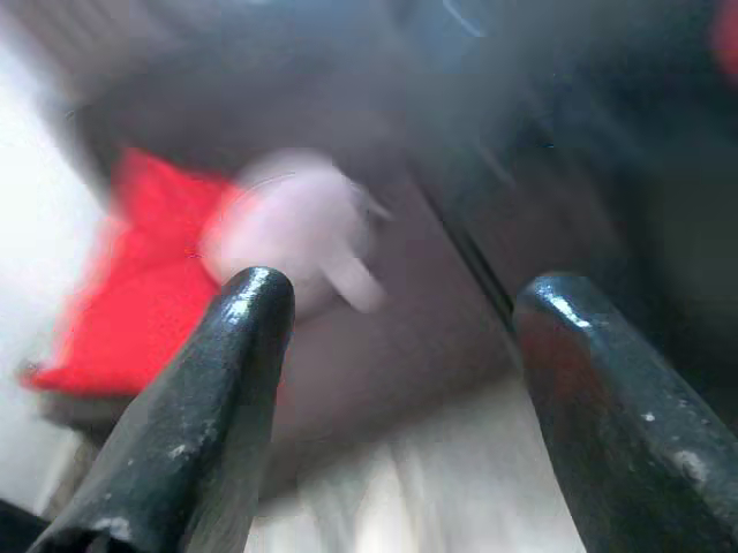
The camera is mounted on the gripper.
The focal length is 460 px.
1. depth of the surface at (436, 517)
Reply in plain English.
The estimated depth of the surface at (436, 517) from the camera is 880 mm.
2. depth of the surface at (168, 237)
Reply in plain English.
The estimated depth of the surface at (168, 237) from the camera is 920 mm.
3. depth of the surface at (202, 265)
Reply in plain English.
The estimated depth of the surface at (202, 265) from the camera is 868 mm.
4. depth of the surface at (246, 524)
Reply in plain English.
The estimated depth of the surface at (246, 524) from the camera is 74 mm.
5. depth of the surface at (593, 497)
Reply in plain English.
The estimated depth of the surface at (593, 497) from the camera is 73 mm.
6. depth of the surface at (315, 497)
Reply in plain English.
The estimated depth of the surface at (315, 497) from the camera is 946 mm.
